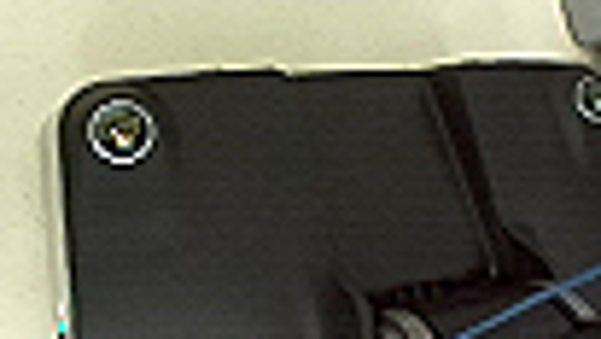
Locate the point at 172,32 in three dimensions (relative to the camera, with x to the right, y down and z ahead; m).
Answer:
(-0.189, -0.202, 0.771)

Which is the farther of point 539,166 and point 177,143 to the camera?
point 539,166

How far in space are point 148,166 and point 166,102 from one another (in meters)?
0.06

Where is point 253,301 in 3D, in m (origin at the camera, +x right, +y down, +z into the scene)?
(-0.040, 0.111, 0.449)

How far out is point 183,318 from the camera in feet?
1.43

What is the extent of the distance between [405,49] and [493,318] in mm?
597

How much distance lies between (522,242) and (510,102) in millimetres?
161

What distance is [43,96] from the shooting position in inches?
27.54

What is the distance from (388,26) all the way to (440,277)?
50.8 centimetres

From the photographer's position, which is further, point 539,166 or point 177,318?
point 539,166

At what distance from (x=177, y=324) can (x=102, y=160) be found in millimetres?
151

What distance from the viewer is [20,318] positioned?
648 mm

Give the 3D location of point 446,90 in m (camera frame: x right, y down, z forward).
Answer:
(0.166, -0.090, 0.604)

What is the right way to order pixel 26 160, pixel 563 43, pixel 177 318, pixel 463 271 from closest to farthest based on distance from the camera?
pixel 177 318
pixel 463 271
pixel 26 160
pixel 563 43

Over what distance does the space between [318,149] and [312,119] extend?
0.109 feet

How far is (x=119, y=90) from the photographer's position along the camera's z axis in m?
0.46

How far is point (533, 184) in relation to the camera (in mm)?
582

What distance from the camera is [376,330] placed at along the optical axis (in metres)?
0.42

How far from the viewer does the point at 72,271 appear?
1.387 ft

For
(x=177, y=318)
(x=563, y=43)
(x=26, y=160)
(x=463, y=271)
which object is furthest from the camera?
(x=563, y=43)

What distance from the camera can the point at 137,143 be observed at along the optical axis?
0.45 m

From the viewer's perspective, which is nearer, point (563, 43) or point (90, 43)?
point (90, 43)

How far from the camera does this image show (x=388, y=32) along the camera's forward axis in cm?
90.1
